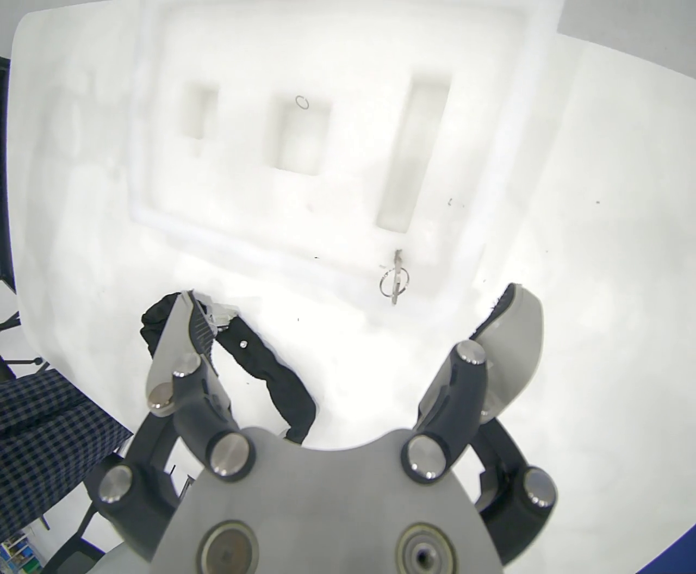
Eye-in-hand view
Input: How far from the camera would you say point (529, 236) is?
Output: Approximately 7.1 inches.
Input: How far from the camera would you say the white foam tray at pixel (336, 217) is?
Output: Approximately 7.5 inches.
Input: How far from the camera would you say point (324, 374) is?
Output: Approximately 10.3 inches.
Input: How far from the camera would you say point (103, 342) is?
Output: Approximately 14.8 inches.
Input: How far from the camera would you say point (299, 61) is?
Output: Approximately 6.8 inches.
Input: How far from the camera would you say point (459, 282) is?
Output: Approximately 6.6 inches.
